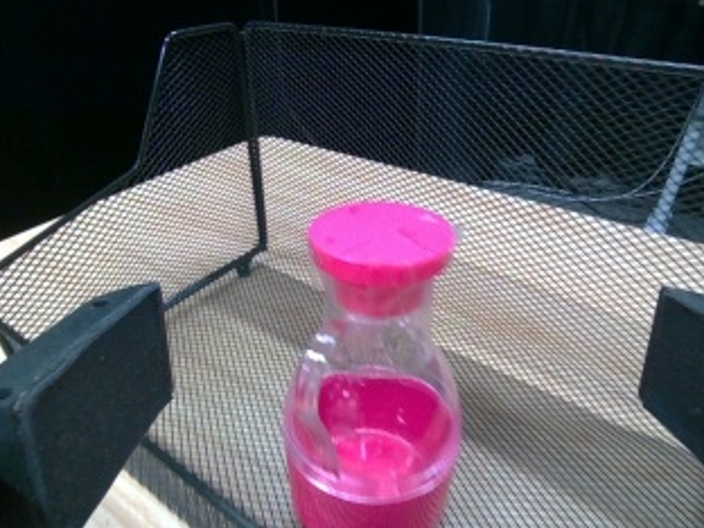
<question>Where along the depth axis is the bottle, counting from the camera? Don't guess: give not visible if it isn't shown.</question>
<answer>The bottle sits about 14.6 cm away.</answer>
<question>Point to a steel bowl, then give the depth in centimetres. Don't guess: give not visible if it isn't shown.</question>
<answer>not visible</answer>
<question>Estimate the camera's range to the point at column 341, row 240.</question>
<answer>Roughly 13.7 cm.</answer>
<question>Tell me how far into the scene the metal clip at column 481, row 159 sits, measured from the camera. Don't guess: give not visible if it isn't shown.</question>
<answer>not visible</answer>
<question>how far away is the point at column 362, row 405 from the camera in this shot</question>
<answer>Looks like 14.8 cm.</answer>
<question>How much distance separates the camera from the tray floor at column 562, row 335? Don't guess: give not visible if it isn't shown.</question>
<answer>Roughly 28.6 cm.</answer>
